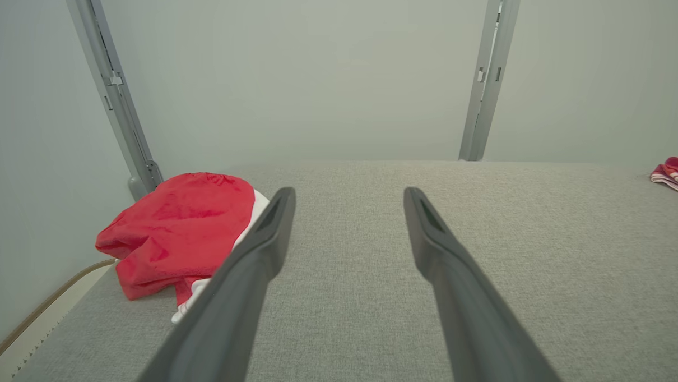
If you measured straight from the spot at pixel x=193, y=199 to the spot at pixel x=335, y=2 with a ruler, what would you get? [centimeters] 56.3 centimeters
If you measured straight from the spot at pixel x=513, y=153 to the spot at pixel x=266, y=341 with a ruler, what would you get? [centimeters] 84.1 centimeters
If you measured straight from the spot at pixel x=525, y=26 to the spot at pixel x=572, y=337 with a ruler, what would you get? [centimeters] 71.1 centimeters
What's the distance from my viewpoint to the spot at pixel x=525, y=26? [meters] 0.632 meters
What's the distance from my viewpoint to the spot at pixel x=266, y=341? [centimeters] 22.4 centimeters
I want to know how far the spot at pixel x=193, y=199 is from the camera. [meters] 0.341 meters
